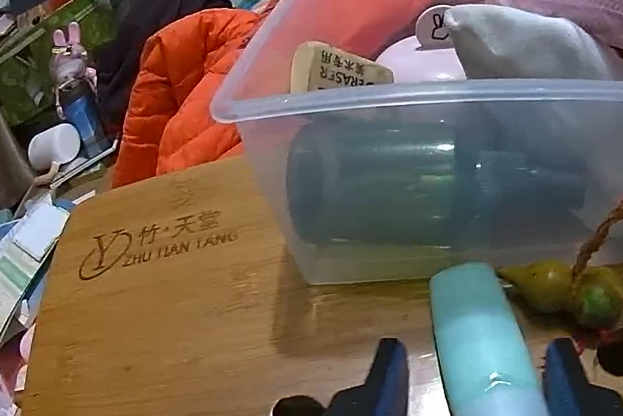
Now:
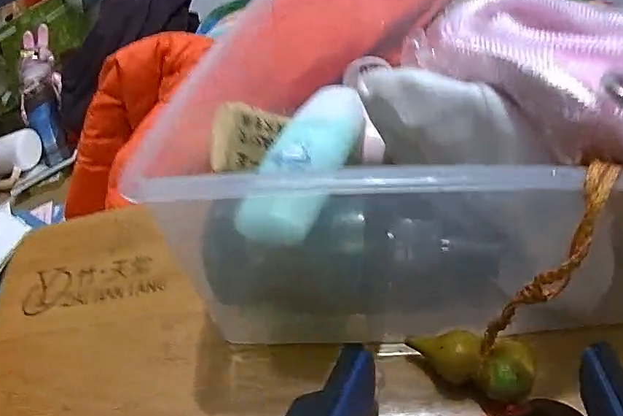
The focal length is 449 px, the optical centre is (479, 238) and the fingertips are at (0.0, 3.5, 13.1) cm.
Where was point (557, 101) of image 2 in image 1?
out of view
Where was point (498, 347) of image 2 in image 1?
[590, 272]
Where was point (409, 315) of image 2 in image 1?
[495, 250]
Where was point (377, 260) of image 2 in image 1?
[465, 190]
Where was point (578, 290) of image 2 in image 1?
out of view
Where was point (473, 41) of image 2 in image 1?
out of view
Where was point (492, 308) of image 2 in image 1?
[577, 240]
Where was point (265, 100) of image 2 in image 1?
[338, 45]
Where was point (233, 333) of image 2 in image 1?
[313, 274]
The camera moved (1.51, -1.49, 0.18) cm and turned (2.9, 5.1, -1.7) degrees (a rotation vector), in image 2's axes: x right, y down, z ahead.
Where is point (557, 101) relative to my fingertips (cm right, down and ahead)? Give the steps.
Match in image 1: out of view, so can't triangulate
Depth ~ 11.4 cm
Right of the camera ~ 2.1 cm
Down from the camera ~ -3.6 cm
From the fingertips = (right, down, depth) - fingertips = (2.1, -3.6, 11.4) - (0.0, 3.5, 13.1) = (2.1, -7.1, -1.7) cm
Between the fingers? no
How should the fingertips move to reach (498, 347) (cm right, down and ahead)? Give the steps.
Match in image 1: (590, 272)
Lens distortion: small
With the camera's turn undone = (590, 272) rotated by (-2.9, -5.1, 1.7) degrees = (547, 297)
Disparity in y = 297 - 347 = -50 px
Pixels from centre = 297 - 238 = 59 px
Depth = (focal length * move down - pixels from centre * move ahead) / disparity = (449 * (-1.49) - 59 * 0.18) / (-50) = (-669.01 - 10.62) / (-50) = -679.63 / (-50) = 13.6 cm
Right of the camera = (x - centre x) * depth / focal length = (498 - 479) * 13.6 / 449 = 0.6 cm
Down from the camera = (y - centre y) * depth / focal length = (347 - 238) * 13.6 / 449 = 3.3 cm
From the fingertips = (right, down, depth) - fingertips = (0.6, 3.3, 13.6) - (0.0, 3.5, 13.1) = (0.6, -0.2, 0.5) cm
Between the fingers? maybe
